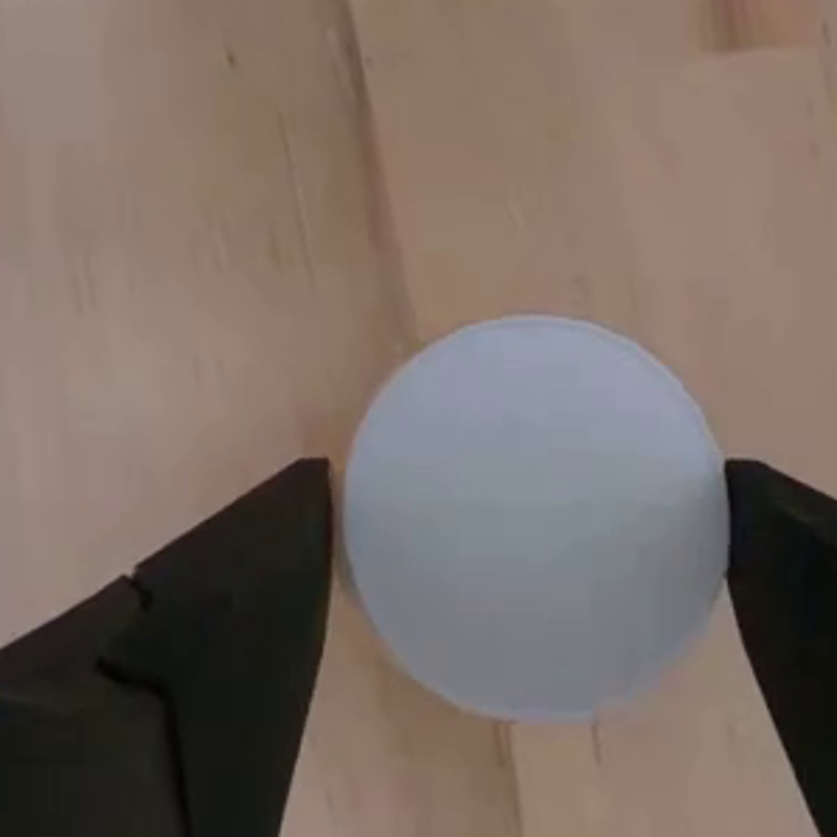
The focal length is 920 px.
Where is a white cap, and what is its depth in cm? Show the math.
Pixel: (535, 515)
Edges: (535, 315), (535, 723)
Apparent size = 723 − 315 = 408 px
Physical size ≈ 4.5 cm
Distance = focal length × physical size / apparent size = 920 × 4.5 / 408 = 10.1 cm
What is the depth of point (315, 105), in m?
0.171
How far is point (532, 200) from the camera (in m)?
0.174
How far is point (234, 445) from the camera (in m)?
0.162
